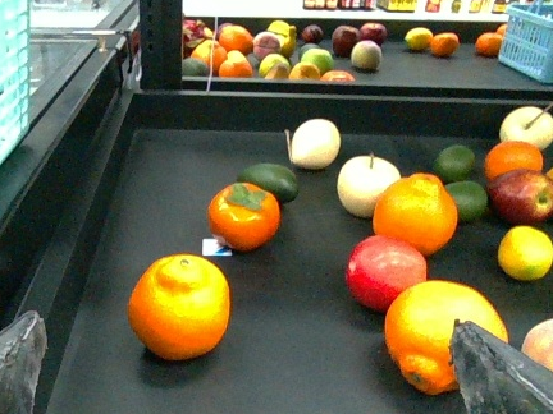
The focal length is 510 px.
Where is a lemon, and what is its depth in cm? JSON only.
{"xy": [525, 249], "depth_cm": 59.9}
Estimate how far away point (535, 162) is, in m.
0.763
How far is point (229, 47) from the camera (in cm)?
138.0
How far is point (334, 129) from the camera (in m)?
0.848
